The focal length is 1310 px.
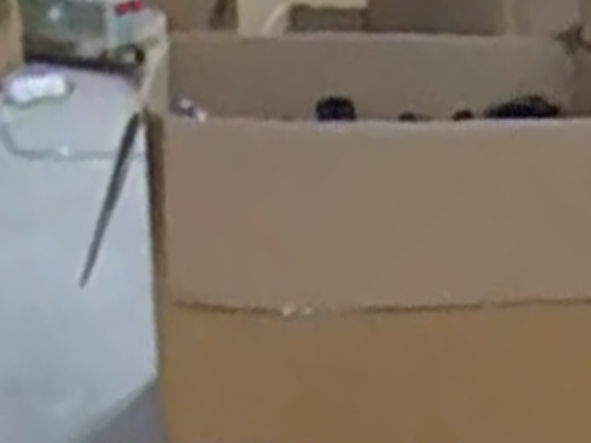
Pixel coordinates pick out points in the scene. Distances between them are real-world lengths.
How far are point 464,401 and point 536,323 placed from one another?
0.425ft

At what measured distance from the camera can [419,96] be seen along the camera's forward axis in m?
1.701

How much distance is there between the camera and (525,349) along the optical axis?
1.498 m

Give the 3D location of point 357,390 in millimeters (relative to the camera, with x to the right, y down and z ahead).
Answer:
(72, 196, 1519)

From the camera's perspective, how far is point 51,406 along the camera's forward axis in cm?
183.7

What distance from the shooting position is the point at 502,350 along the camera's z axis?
1.506m

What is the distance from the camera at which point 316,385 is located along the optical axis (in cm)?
151.6

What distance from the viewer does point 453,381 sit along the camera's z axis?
1525mm

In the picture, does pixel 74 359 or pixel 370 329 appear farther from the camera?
pixel 74 359

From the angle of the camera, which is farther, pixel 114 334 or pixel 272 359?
pixel 114 334

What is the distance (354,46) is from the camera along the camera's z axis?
67.45 inches

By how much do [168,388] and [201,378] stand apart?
0.041 meters

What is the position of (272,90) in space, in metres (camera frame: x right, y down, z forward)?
(-0.030, -0.173, 1.739)

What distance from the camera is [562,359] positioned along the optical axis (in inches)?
59.41

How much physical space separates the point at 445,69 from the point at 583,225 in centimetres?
30.9

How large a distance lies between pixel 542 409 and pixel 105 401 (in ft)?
2.114

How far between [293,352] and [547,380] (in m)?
0.303

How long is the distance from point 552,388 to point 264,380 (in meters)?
0.339

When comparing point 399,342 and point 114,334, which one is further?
point 114,334

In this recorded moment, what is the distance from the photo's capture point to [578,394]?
1526 millimetres

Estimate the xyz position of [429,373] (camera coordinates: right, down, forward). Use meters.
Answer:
(0.155, 0.177, 1.515)
